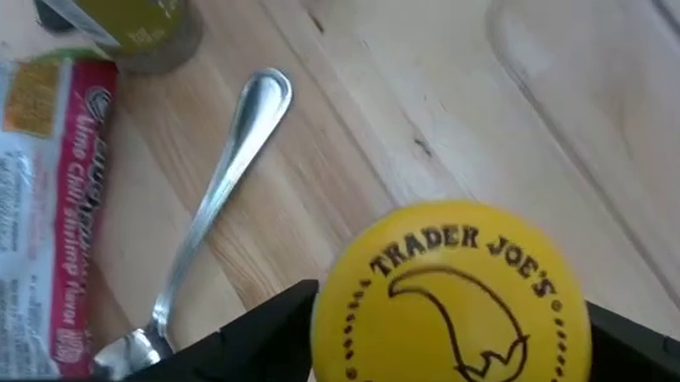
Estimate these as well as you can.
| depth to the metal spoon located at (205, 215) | 6.9 in |
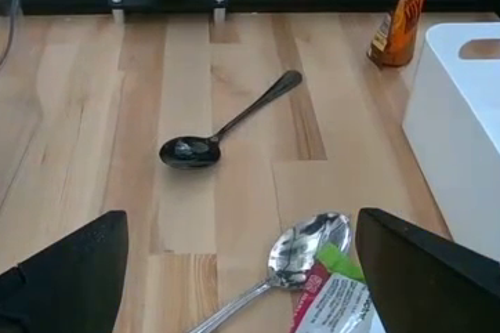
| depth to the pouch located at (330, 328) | 8.8 in |
